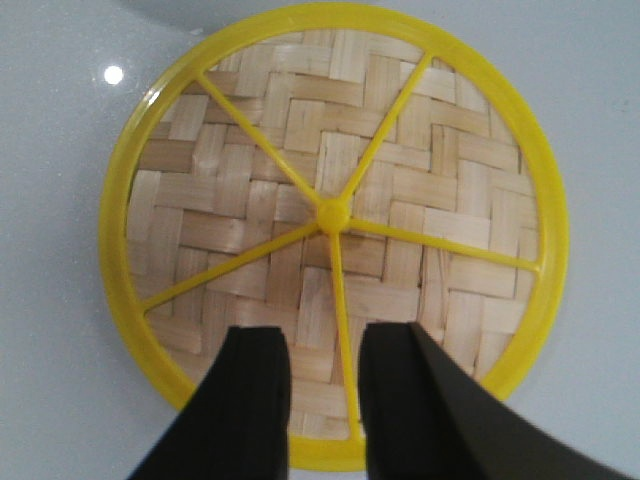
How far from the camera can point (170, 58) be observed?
262 mm

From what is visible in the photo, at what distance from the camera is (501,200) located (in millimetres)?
226

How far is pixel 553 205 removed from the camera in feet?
0.764

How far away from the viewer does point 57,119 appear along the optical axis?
0.258 meters

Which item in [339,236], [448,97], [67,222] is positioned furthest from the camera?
[67,222]

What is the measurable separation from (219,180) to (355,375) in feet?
0.345

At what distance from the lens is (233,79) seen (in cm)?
23.4

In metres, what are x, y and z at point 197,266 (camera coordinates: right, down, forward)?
(-0.053, 0.017, 0.220)

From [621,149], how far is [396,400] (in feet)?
0.762

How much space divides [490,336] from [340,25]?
16.2 centimetres

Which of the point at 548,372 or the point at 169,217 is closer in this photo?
the point at 169,217

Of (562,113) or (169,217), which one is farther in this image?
(562,113)

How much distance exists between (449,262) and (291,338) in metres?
0.077

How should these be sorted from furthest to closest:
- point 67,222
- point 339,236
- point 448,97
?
point 67,222
point 448,97
point 339,236

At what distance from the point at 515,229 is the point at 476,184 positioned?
0.091 feet

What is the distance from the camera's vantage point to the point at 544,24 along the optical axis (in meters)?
0.265

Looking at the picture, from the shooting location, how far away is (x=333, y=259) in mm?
211

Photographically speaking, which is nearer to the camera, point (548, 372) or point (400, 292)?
point (400, 292)

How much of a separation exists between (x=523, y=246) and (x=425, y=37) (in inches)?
4.32

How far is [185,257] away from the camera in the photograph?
221mm

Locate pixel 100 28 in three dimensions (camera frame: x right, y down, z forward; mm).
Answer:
(-115, -106, 264)

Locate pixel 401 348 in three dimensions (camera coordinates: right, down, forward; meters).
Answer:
(0.018, 0.025, 0.105)

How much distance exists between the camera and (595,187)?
10.05 inches
